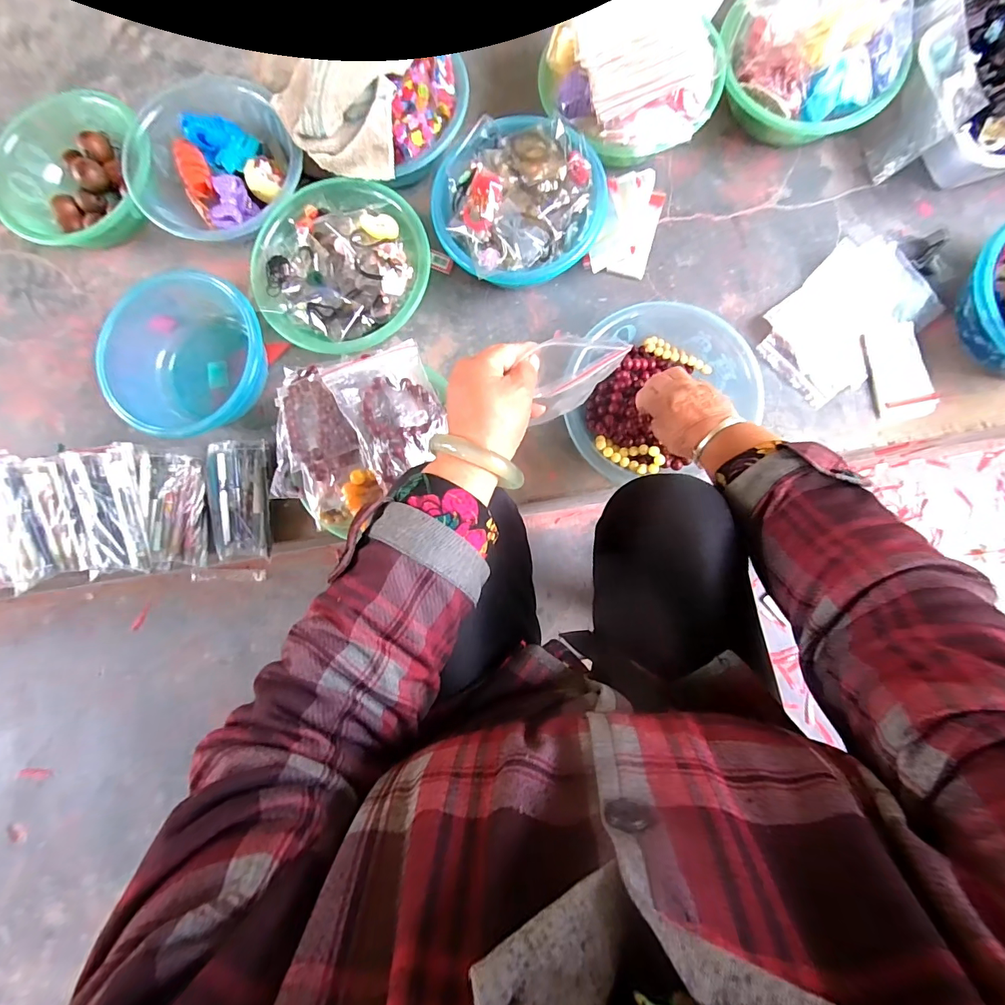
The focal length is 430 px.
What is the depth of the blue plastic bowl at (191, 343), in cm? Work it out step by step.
Edge pixels: (94, 355), (267, 355)
Actual span ≈ 23.8 cm
Apparent span = 267 − 94 = 173 px
Depth = focal length × actual span / apparent span = 430 × 23.8 / 173 = 59.2 cm
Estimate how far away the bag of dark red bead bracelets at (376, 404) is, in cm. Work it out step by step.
Edge pixels: (330, 367), (391, 486)
Actual span ≈ 15.6 cm
Apparent span = √((391 − 330)² + (486 − 367)²) = 134 px
Depth = focal length × actual span / apparent span = 430 × 15.6 / 134 = 50.1 cm
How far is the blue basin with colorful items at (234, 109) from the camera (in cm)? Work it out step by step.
Edge pixels: (122, 158), (303, 158)
Actual span ≈ 26.3 cm
Apparent span = 303 − 122 = 181 px
Depth = focal length × actual span / apparent span = 430 × 26.3 / 181 = 62.5 cm
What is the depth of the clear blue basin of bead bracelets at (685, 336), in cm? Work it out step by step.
Edge pixels: (565, 425), (750, 345)
Actual span ≈ 26.3 cm
Apparent span = √((750 − 565)² + (425 − 345)²) = 202 px
Depth = focal length × actual span / apparent span = 430 × 26.3 / 202 = 56.0 cm
